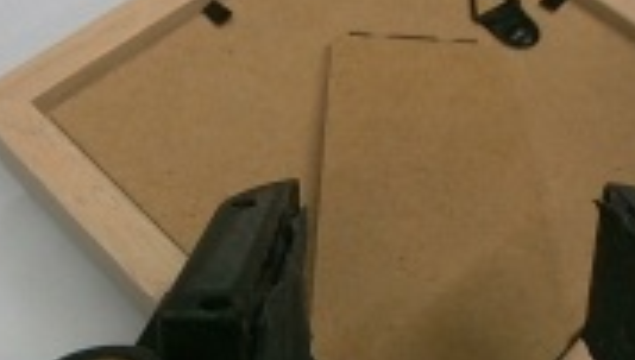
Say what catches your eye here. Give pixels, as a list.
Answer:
- small black hanger hook (501, 12)

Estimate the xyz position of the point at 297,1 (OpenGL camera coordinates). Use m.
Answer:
(-0.004, 0.038, -0.170)

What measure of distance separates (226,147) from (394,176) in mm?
33

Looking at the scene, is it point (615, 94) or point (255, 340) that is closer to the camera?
point (255, 340)

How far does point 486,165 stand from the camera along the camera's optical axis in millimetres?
142

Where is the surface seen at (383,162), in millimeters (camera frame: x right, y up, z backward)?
(12, 3, -142)

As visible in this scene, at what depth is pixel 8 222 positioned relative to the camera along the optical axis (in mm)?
173

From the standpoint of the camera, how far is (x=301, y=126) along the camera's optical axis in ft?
0.501

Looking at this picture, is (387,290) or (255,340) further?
(387,290)

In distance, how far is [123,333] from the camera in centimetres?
15.8

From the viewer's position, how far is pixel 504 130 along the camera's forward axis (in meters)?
0.147

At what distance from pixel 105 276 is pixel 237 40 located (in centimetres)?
5.6

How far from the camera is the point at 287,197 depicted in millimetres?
102

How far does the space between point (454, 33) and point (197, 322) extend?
0.109m

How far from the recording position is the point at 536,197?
139mm

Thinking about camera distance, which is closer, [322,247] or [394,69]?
[322,247]

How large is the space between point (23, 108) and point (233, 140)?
0.131 ft

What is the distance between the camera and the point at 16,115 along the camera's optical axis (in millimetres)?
151
